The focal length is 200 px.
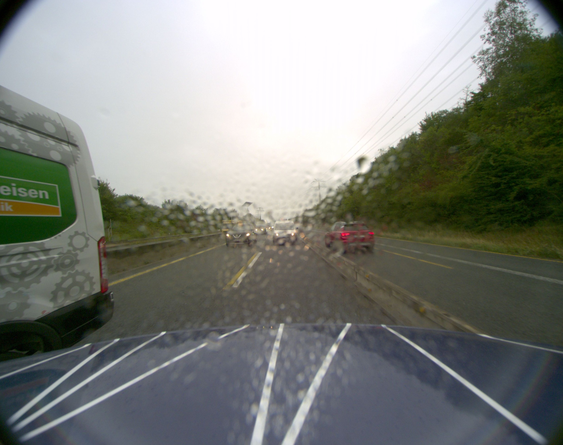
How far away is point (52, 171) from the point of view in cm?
183

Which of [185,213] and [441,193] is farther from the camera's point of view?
[185,213]

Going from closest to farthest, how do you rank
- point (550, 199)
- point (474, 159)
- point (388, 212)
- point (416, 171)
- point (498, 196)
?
point (550, 199) → point (498, 196) → point (474, 159) → point (388, 212) → point (416, 171)

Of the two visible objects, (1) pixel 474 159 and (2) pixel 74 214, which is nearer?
(2) pixel 74 214

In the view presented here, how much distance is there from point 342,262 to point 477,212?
43.2ft

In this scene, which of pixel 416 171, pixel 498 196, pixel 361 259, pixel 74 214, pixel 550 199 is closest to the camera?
pixel 74 214

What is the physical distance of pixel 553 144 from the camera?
11.8 metres

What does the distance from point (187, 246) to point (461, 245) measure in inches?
622

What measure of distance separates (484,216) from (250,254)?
1445 cm

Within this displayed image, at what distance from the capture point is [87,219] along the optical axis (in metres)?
2.10

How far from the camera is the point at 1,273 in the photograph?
1436 mm

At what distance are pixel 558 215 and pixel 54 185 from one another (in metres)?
16.8

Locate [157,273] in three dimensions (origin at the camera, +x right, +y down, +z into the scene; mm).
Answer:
(-4621, 1797, 7289)

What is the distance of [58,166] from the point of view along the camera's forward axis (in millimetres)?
1912

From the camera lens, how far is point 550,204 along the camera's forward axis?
33.3ft

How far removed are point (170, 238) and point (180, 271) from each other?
1558 inches

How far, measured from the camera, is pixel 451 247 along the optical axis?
11030mm

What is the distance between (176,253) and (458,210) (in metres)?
19.0

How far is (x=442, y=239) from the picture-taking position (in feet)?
44.0

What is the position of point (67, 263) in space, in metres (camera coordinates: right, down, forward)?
(-2.06, 0.37, 1.89)

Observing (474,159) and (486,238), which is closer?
(486,238)

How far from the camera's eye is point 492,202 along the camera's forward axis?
11675 mm

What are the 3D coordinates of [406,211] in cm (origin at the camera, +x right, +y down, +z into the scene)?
(1310, -138, 2090)
